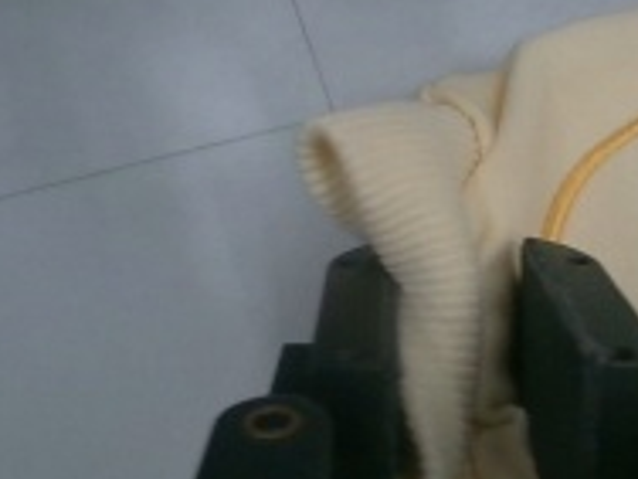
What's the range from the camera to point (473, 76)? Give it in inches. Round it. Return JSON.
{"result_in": 6}
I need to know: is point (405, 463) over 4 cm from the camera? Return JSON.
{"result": true}
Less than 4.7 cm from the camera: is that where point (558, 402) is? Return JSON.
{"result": false}
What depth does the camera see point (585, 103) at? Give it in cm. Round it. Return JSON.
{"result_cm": 12}
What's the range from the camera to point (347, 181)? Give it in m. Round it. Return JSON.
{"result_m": 0.09}
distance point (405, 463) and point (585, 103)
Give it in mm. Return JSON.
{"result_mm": 71}
